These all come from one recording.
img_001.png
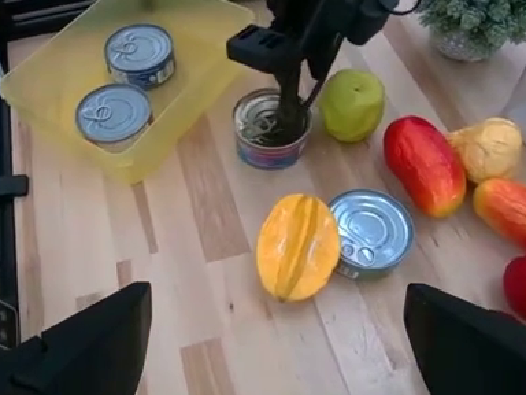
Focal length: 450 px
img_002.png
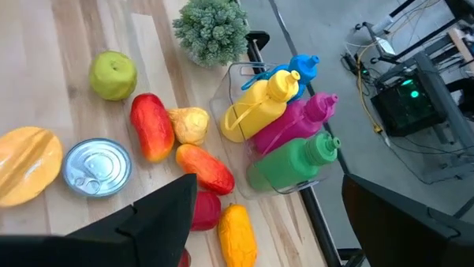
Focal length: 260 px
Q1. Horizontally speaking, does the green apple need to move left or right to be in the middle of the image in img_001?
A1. left

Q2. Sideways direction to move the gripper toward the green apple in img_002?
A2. left

